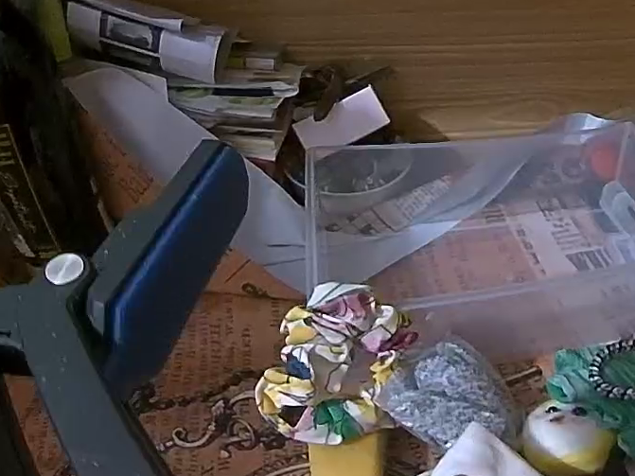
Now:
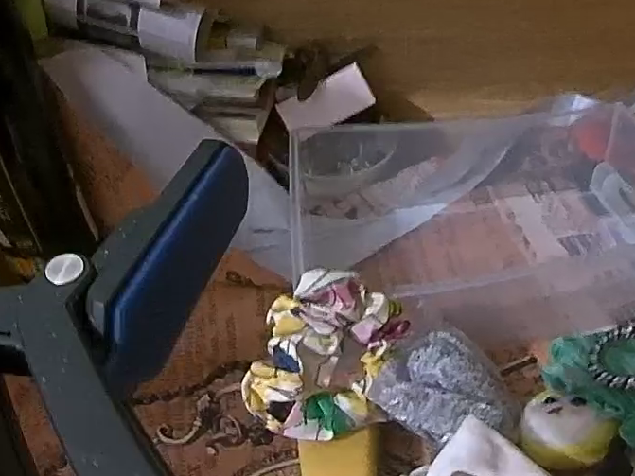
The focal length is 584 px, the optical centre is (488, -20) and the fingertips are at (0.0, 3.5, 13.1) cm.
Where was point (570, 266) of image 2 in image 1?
[578, 281]
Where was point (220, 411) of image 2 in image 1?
[234, 416]
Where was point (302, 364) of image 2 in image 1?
[314, 371]
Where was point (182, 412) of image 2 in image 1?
[197, 416]
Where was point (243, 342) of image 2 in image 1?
[258, 351]
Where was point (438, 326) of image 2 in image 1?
[446, 338]
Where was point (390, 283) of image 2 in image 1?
[401, 296]
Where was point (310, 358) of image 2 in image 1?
[322, 365]
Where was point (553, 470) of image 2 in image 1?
out of view
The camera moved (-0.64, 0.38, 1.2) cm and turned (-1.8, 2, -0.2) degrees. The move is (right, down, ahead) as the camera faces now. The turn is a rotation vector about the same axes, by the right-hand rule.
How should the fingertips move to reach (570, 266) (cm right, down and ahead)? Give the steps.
In image 1: (578, 281)
Lens distortion: too large to triangulate
Depth by eye ≈ 27.5 cm
Right of the camera ≈ 4.3 cm
Down from the camera ≈ 14.9 cm
Offset = (right, down, depth) − fingertips = (4.3, 14.9, 27.5) − (0.0, 3.5, 13.1) = (4.3, 11.4, 14.4) cm
Would closing now pinch that exact spot? no
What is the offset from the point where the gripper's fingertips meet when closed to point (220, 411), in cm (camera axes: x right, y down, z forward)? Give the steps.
In image 1: (234, 416)
Lens distortion: too large to triangulate
Depth by eye ≈ 21.6 cm
Right of the camera ≈ -13.9 cm
Down from the camera ≈ 22.4 cm
Offset = (right, down, depth) − fingertips = (-13.9, 22.4, 21.6) − (0.0, 3.5, 13.1) = (-13.9, 18.9, 8.5) cm
Would closing now pinch that exact spot? no
